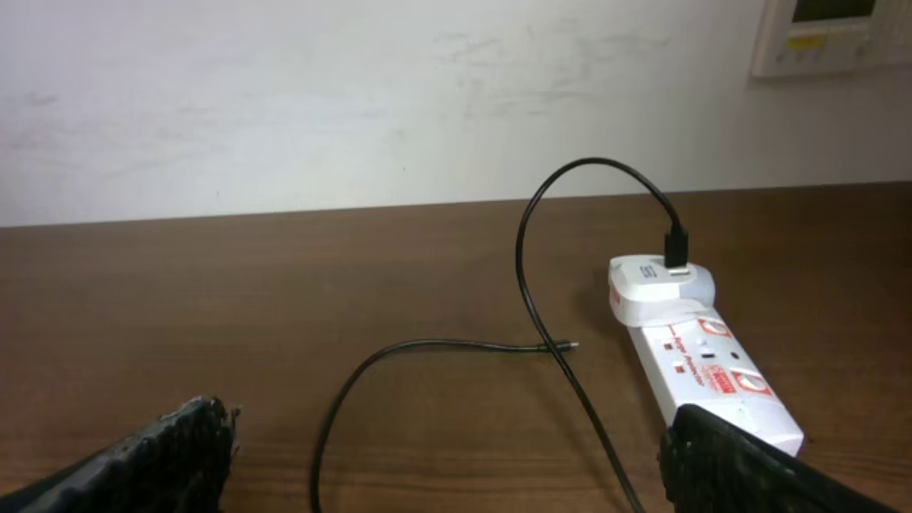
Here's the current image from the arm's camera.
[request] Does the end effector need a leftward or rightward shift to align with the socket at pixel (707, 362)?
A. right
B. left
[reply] A
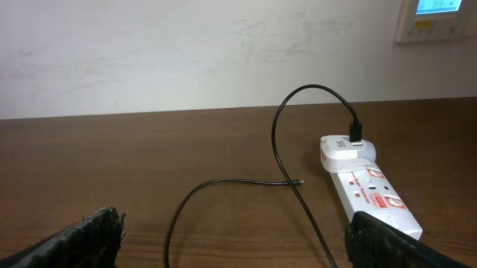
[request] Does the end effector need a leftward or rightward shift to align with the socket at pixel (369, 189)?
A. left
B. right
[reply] B
